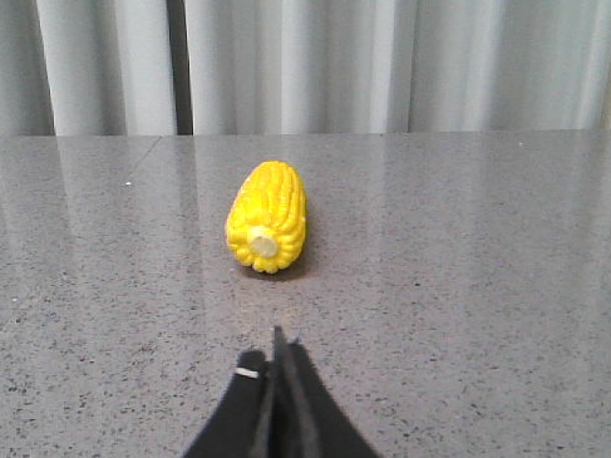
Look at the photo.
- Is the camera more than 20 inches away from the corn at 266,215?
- no
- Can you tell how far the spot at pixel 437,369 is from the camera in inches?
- 11.9 inches
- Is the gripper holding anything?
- No, the gripper isn't holding anything.
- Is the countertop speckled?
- Yes, the countertop has a speckled surface.
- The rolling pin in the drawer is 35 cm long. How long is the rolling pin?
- 35 cm.
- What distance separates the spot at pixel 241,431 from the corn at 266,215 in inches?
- 11.7 inches
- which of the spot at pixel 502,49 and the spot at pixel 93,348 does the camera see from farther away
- the spot at pixel 502,49
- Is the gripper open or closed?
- It looks closed.
